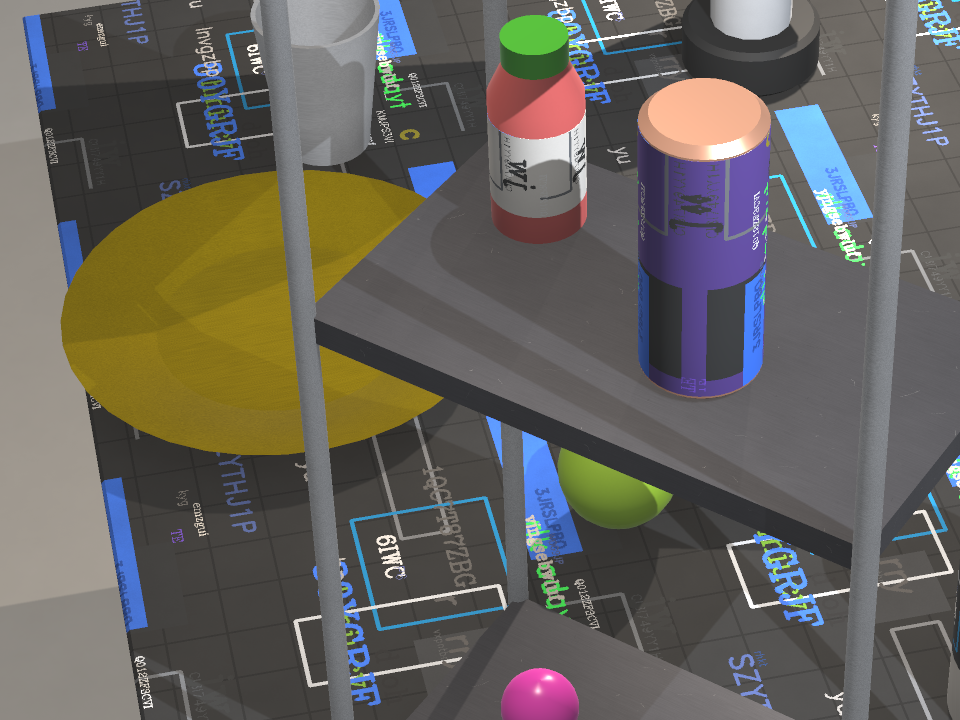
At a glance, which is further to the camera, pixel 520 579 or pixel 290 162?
pixel 520 579

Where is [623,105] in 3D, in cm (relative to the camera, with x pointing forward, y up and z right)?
(199.9, 16.5, 9.3)

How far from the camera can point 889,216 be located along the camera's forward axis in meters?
1.109

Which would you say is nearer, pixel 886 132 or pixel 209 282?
pixel 886 132

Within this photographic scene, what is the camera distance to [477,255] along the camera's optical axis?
1.375m

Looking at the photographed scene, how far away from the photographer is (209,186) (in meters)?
1.918

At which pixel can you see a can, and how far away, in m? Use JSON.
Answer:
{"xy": [702, 236], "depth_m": 1.235}

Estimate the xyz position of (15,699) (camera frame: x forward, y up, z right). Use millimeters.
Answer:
(2878, -317, -434)

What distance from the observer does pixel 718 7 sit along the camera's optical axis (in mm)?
1988

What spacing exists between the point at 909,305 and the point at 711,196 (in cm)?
15.7

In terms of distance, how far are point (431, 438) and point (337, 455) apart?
5.5cm

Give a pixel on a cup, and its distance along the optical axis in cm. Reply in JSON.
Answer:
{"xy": [331, 74], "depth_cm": 190.5}

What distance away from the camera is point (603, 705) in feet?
5.209

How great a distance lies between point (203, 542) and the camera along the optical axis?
1.709 meters

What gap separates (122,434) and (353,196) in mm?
234

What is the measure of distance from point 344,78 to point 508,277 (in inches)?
22.61

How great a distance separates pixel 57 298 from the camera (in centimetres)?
331.6

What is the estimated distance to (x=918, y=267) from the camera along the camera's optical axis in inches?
73.46

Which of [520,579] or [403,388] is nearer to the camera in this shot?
[520,579]
